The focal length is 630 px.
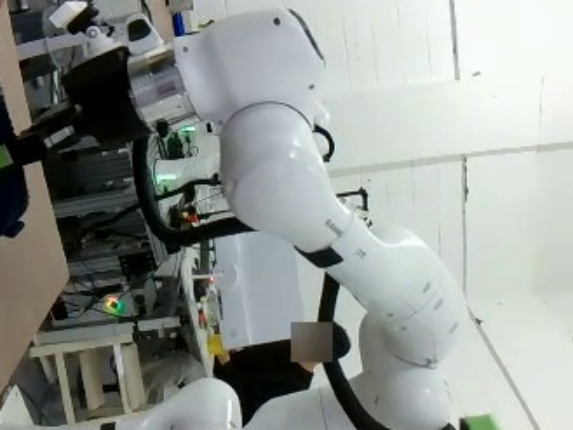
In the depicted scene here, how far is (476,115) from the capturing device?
4.185m

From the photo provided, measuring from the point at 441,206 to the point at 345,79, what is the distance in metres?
1.134

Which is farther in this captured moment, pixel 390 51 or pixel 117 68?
pixel 390 51

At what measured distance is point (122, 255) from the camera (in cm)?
269.6

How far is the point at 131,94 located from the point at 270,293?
205.3cm

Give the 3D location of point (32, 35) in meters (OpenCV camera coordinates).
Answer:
(-0.966, -0.705, 2.238)

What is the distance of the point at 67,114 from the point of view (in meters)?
0.588

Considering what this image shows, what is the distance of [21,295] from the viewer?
2.707 ft

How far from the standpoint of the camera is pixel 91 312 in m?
2.819

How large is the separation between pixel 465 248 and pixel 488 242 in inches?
6.95

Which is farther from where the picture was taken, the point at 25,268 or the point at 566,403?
the point at 566,403

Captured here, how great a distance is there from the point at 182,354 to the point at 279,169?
2.787 m

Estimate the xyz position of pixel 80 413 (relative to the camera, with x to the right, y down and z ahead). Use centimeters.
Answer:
(-100.9, 96.0, 287.8)

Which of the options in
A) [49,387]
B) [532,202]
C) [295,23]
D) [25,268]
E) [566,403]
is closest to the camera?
[295,23]

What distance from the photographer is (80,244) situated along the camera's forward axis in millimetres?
2720

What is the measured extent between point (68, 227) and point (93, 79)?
2.245 m

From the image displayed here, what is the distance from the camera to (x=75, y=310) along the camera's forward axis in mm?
2830

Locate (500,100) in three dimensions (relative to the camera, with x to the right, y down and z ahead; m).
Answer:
(1.462, -0.805, 4.134)

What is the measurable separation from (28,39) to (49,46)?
12.3 centimetres

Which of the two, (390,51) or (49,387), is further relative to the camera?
(390,51)

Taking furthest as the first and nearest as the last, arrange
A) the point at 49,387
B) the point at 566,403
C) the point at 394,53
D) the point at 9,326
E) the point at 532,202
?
1. the point at 532,202
2. the point at 394,53
3. the point at 566,403
4. the point at 49,387
5. the point at 9,326

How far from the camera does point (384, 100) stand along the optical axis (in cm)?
417.8

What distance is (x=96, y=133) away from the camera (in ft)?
1.953
